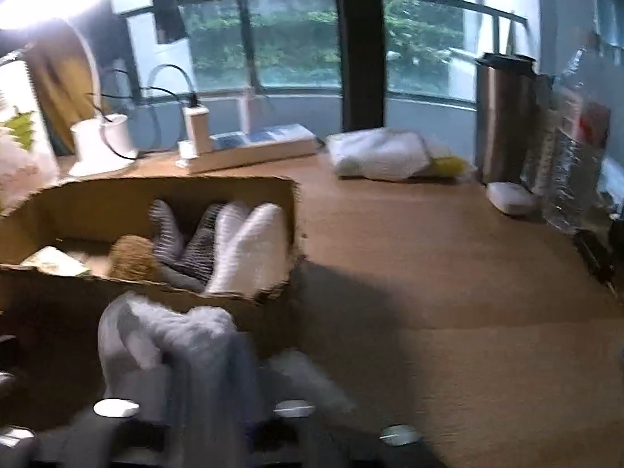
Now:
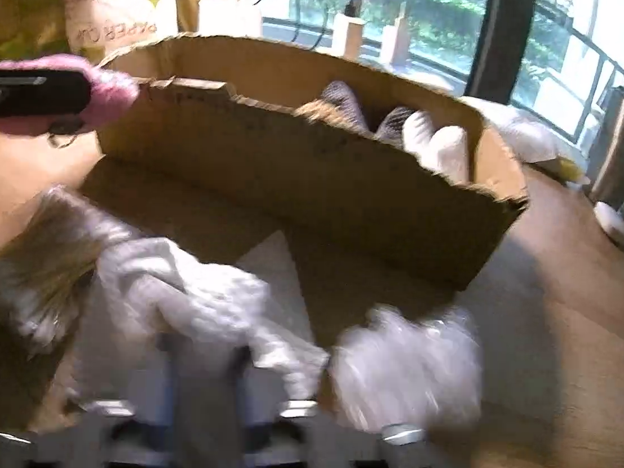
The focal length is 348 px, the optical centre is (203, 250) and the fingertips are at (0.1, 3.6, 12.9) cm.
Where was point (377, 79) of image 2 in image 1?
[189, 186]
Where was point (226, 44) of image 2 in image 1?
[73, 190]
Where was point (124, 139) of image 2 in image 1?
[6, 302]
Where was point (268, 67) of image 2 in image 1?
[106, 203]
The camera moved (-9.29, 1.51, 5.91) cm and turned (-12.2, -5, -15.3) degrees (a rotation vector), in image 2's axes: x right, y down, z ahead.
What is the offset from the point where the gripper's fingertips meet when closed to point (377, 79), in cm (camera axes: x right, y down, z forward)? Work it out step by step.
Match in image 1: (189, 186)
Lens distortion: too large to triangulate
Depth by eye ≈ 20.8 cm
Right of the camera ≈ 12.6 cm
Down from the camera ≈ -12.4 cm
Offset = (right, down, depth) - fingertips = (12.6, -12.4, 20.8) - (0.1, 3.6, 12.9) = (12.5, -16.0, 7.9) cm
Between the fingers? no
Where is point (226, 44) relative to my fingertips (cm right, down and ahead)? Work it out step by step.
Match in image 1: (73, 190)
Lens distortion: too large to triangulate
Depth by eye ≈ 25.2 cm
Right of the camera ≈ 1.9 cm
Down from the camera ≈ -17.1 cm
Offset = (right, down, depth) - fingertips = (1.9, -17.1, 25.2) - (0.1, 3.6, 12.9) = (1.8, -20.7, 12.3) cm
Between the fingers? no
